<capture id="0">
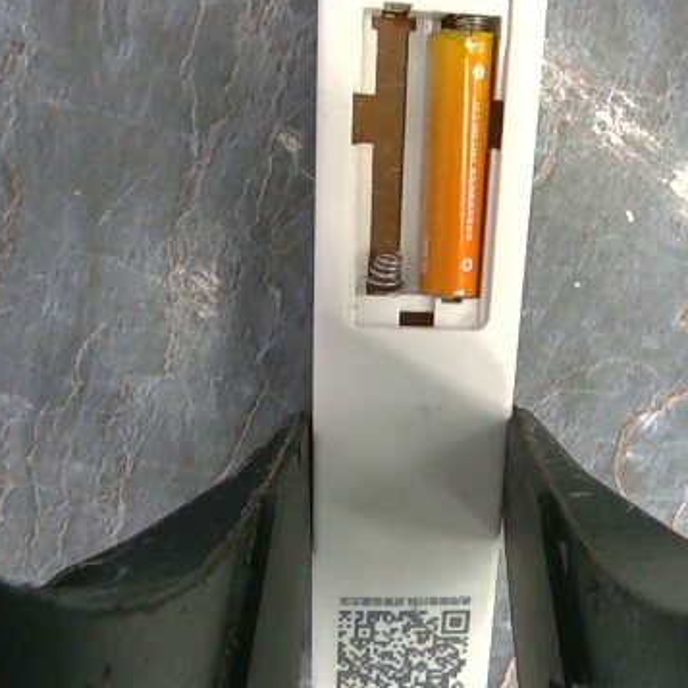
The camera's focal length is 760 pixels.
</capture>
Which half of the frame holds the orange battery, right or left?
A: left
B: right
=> B
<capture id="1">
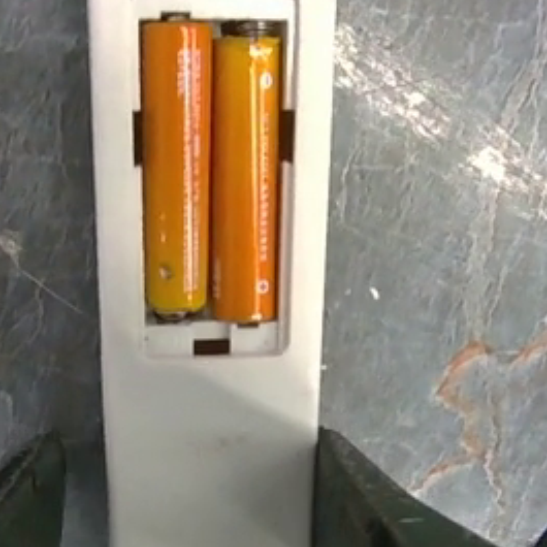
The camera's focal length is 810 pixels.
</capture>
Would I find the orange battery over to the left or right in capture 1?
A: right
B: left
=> B
